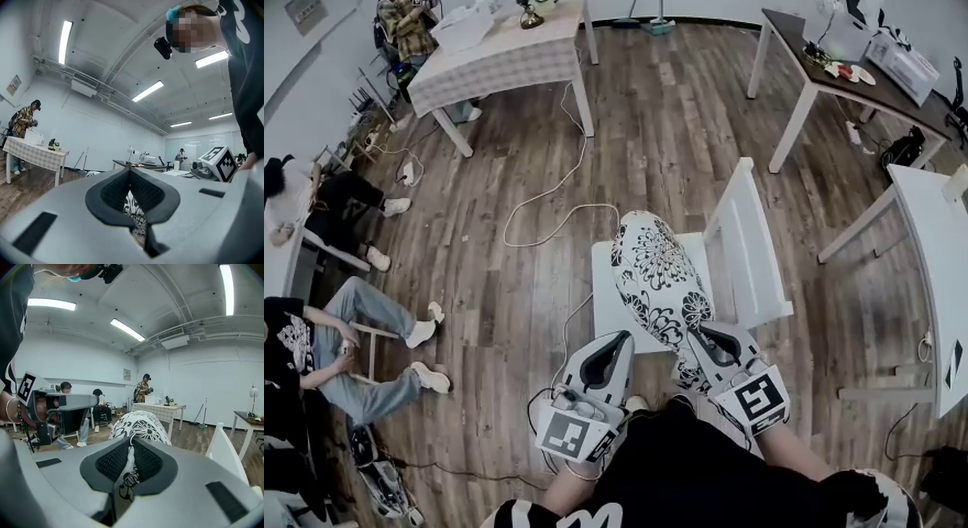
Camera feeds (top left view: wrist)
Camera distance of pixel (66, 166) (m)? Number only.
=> 2.12
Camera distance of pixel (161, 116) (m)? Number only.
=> 5.43
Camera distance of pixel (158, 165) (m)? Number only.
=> 1.94
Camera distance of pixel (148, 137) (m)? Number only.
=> 4.95
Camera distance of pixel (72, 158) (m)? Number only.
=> 2.32
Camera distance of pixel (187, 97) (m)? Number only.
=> 3.20
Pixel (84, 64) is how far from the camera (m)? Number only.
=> 1.90
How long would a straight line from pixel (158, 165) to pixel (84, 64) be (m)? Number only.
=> 4.02
